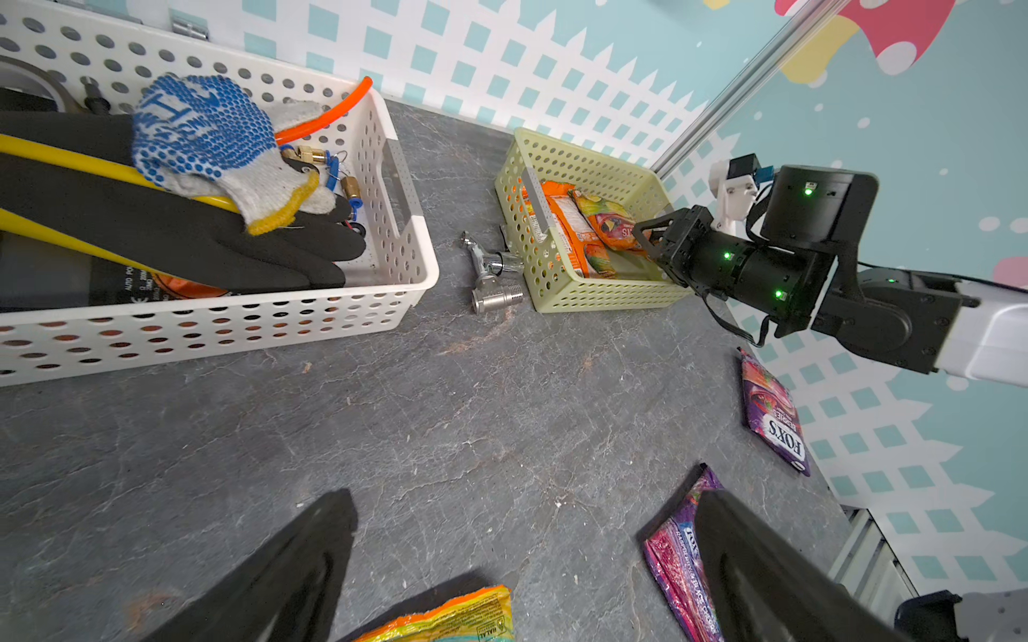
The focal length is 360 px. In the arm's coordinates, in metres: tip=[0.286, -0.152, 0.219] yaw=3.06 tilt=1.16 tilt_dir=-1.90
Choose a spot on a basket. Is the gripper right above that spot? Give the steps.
Basket: pixel (158, 337)
Spot straight below the gripper: (370, 559)
Offset right in the image ≈ -0.147 m
Offset up in the image ≈ 0.094 m
Image right, in the arm's axes = (cos(yaw), sin(yaw)) = (cos(3.06), sin(3.06)) = (-0.997, 0.082)
Image up, in the arm's axes = (-sin(yaw), cos(yaw)) = (-0.082, -0.997)
Move = offset right × image right + offset up × image up = -0.147 × (-0.997, 0.082) + 0.094 × (-0.082, -0.997) = (0.139, -0.106) m
Target = tip + move = (0.286, -0.152) + (0.139, -0.106) = (0.425, -0.258) m
Length of the move = √(0.139² + (-0.106)²) = 0.175 m
Lined up (within 0.02 m)? 0.175 ≥ 0.02, so no
